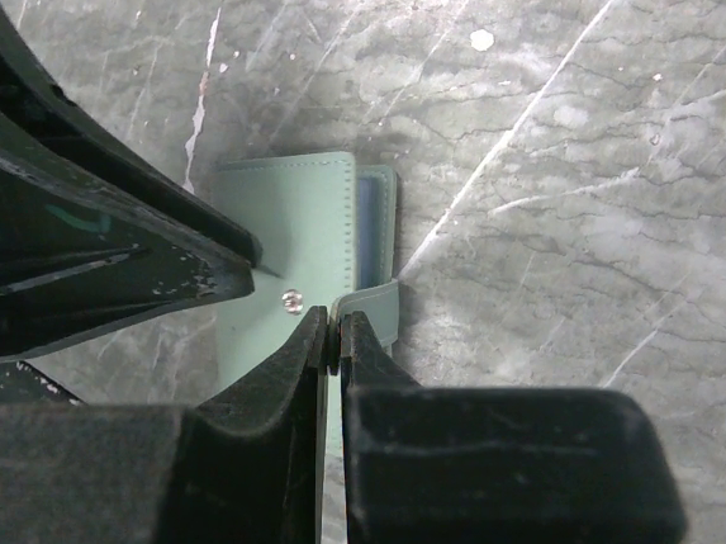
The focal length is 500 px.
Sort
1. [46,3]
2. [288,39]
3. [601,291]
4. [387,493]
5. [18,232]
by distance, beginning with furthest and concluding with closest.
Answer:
1. [46,3]
2. [288,39]
3. [601,291]
4. [18,232]
5. [387,493]

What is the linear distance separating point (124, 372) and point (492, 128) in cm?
22.0

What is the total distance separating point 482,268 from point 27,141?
0.142m

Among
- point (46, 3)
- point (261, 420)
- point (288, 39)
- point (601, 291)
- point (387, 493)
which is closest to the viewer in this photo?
point (387, 493)

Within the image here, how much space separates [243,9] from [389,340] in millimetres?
149

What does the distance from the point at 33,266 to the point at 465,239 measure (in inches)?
5.34

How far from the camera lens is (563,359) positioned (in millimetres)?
168

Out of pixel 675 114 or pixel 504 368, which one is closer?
pixel 675 114

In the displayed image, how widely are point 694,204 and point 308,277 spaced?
0.124 m

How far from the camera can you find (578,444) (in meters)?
0.032

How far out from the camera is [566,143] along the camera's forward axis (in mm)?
159

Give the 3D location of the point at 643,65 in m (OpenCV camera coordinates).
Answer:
(0.084, -0.062, 0.148)

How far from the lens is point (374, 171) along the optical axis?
0.596ft

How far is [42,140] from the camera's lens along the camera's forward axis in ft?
0.493

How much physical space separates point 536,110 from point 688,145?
4.5 centimetres

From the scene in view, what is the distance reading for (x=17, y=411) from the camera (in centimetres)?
3.4

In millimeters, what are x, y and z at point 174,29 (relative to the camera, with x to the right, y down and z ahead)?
(-86, -110, 222)

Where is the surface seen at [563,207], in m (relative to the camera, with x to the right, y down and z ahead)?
(0.065, -0.021, 0.162)

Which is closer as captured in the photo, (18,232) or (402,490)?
(402,490)

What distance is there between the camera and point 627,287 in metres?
0.157

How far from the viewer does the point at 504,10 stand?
162mm

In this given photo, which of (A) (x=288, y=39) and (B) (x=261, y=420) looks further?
(A) (x=288, y=39)

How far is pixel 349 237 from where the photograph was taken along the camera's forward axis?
0.551 ft
